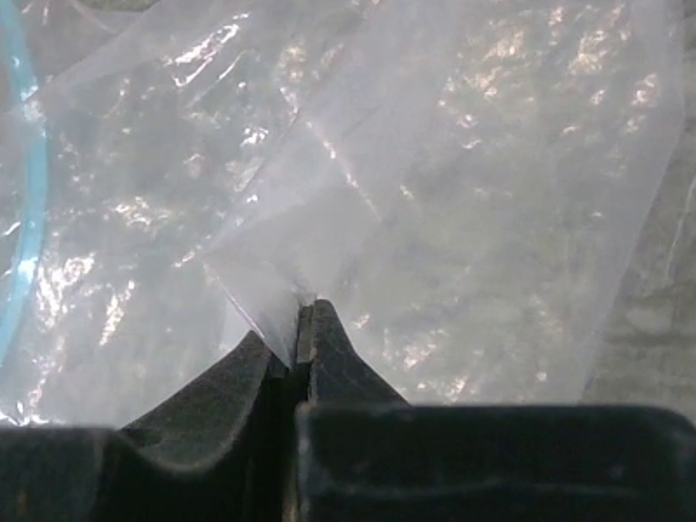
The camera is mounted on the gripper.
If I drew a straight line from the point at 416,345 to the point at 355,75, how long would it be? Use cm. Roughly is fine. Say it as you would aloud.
Nine centimetres
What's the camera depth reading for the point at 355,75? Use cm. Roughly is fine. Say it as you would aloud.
Twenty-one centimetres
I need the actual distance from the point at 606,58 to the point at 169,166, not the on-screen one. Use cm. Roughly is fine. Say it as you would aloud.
Eighteen centimetres
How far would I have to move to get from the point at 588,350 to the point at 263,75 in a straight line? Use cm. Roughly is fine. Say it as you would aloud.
Fifteen centimetres
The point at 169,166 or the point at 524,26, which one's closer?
The point at 524,26
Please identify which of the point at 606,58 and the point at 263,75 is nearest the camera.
The point at 606,58
